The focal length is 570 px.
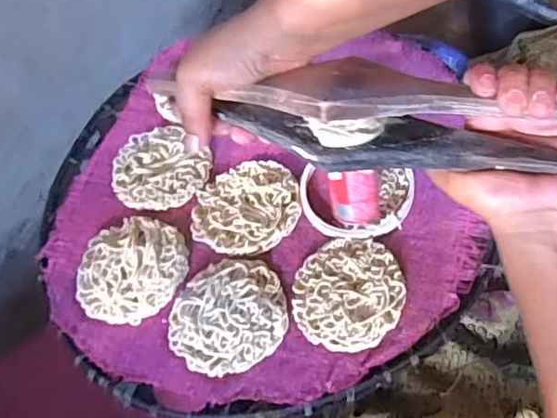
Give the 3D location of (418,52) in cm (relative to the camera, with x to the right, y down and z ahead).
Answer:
(13.2, -14.8, 51.5)

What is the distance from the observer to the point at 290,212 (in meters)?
0.44

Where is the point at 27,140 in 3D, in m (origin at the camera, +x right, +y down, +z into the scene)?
(-0.251, -0.076, 0.647)

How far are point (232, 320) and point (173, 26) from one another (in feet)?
1.54

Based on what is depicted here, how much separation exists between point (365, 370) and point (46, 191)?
45.1 centimetres

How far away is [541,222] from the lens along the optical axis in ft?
1.03

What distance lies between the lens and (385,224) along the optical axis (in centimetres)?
41.9

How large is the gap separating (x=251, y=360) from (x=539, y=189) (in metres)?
0.21

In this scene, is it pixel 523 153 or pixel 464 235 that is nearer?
pixel 523 153

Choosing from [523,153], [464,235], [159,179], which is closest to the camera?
[523,153]

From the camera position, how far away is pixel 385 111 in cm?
33.4

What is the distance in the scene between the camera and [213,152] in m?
0.48

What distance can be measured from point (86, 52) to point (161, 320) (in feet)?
1.20

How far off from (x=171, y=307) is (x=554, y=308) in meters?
0.25

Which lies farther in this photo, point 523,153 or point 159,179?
point 159,179

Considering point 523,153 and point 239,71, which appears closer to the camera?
point 523,153

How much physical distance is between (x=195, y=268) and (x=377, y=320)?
13.6cm

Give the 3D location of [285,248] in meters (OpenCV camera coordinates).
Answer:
(0.007, 0.027, 0.435)

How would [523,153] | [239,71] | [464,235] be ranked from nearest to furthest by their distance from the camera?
[523,153], [239,71], [464,235]

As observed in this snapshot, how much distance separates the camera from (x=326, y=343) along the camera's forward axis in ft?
1.29

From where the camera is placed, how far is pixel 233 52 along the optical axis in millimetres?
355

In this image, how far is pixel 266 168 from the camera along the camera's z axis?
0.46 m

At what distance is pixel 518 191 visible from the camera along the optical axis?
1.029ft
